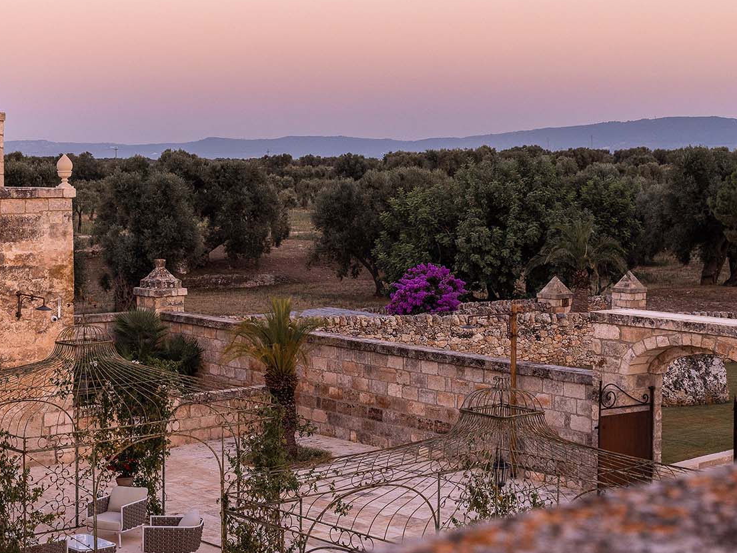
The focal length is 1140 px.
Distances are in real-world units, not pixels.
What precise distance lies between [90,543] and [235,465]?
2258 mm

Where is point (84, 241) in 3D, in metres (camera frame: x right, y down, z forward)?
(-11.64, -1.45, 46.76)

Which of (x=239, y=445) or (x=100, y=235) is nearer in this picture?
(x=239, y=445)

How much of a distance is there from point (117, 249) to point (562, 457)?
2595 cm

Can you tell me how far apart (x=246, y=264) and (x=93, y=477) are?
32307 mm

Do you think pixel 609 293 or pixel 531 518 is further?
pixel 609 293

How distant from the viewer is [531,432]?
11.6 metres

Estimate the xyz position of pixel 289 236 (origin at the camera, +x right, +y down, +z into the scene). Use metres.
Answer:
(-3.78, -1.93, 54.86)

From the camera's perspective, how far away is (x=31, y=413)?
15987 millimetres

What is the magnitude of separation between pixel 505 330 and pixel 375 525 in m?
8.23

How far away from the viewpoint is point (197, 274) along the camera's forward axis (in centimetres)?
4212

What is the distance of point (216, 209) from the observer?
1704 inches

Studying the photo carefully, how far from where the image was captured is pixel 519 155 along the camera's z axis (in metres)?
36.2

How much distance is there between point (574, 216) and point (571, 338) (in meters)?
12.1

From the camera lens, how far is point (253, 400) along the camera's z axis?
48.4 feet

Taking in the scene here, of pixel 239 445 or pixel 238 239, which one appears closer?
pixel 239 445

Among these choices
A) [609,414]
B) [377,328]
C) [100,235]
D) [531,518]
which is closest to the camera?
[531,518]

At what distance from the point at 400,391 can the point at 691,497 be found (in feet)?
50.8

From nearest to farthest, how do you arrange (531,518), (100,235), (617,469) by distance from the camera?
(531,518) < (617,469) < (100,235)

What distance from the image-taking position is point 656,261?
45.1 m

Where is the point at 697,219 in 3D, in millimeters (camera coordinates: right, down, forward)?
(10697, -1863, 36934)

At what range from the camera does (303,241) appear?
54.8m

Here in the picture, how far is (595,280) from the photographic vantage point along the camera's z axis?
3139cm
